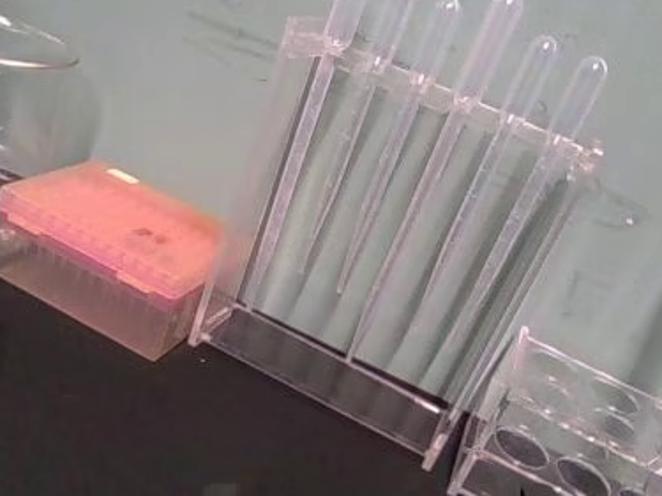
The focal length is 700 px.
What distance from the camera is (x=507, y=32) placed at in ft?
1.155

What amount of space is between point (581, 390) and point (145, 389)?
0.231m

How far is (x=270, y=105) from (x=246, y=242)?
0.269 feet

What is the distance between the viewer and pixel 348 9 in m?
0.372

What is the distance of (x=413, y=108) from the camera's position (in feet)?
1.232

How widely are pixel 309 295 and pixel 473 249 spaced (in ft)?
0.360

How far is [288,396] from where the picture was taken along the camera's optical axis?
384 millimetres

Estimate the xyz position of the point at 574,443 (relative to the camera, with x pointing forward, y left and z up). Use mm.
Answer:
(369, -132, -107)

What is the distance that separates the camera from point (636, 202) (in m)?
0.364

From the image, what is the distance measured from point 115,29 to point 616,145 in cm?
29.9

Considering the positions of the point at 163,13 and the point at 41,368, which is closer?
the point at 41,368

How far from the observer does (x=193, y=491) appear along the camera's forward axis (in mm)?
300

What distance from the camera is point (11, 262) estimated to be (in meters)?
0.386

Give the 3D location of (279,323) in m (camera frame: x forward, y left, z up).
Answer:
(0.447, 0.033, -0.049)

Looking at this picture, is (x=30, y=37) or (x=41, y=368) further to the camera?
(x=30, y=37)

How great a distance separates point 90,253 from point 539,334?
254mm

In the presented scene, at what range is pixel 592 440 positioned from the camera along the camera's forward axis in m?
0.331

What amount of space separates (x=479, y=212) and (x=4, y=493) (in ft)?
0.871

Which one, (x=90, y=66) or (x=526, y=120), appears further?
(x=90, y=66)

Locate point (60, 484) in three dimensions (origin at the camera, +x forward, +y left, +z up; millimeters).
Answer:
(281, 110, -97)

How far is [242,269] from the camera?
43.2 cm
